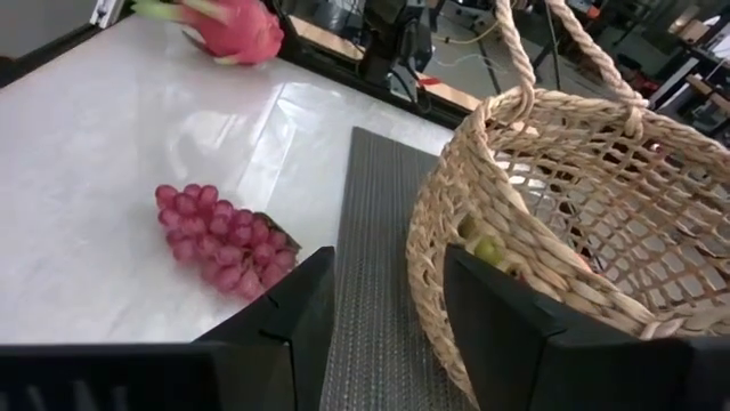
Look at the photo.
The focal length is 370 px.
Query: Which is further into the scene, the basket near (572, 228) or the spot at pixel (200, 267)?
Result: It would be the basket near (572, 228).
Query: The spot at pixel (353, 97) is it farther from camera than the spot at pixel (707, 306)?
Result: yes
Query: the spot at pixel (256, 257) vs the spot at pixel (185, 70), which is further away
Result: It's the spot at pixel (185, 70).
